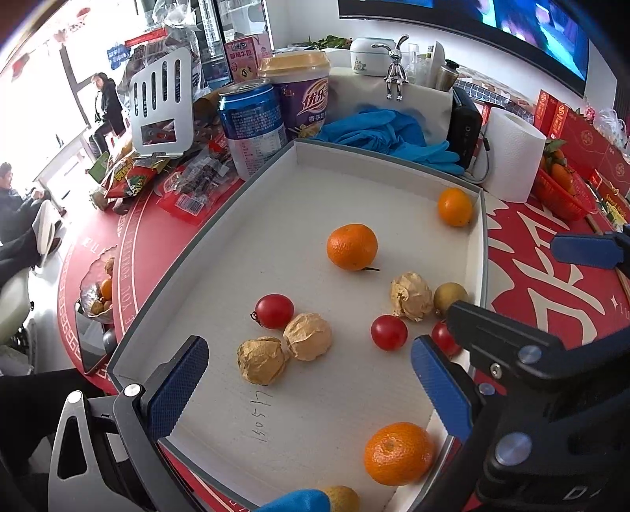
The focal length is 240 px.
camera range to point (x=391, y=254) (inches): 7.4
additional distance point (x=223, y=242) beyond point (x=264, y=332) (inches): 1.5
depth at point (x=258, y=424) (inches): 4.9
point (x=275, y=136) distance from lens (inches): 8.6
lens-to-point (x=384, y=394) distance (inches): 5.1
range to point (x=369, y=173) (inches): 9.2
point (x=223, y=242) to point (x=264, y=332) straight line (inches): 3.5
true distance point (x=258, y=424) to point (x=369, y=173) (inches): 9.5
